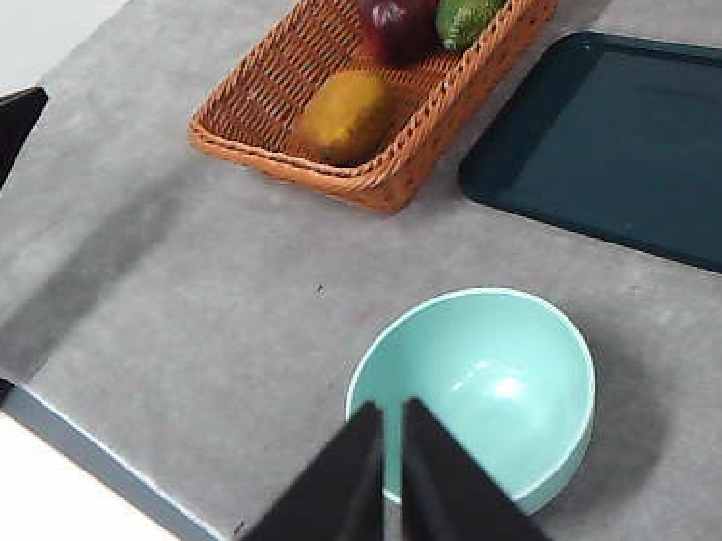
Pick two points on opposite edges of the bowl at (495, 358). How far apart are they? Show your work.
True size ≈ 12.1 cm
Edges: (349, 387), (593, 405)
Size in the image = sqrt((593 - 349)^2 + (405 - 387)^2) = 245 px
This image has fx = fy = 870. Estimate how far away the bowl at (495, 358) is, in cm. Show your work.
Distance from the camera = focal length * true size / size in the image = 870 * 12.1 / 245 = 43.0 cm
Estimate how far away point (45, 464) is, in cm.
54.4
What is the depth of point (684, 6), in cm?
61.9
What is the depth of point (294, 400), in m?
0.509
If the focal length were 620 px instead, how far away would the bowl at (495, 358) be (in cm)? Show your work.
Distance from the camera = focal length * true size / size in the image = 620 * 12.1 / 245 = 30.6 cm
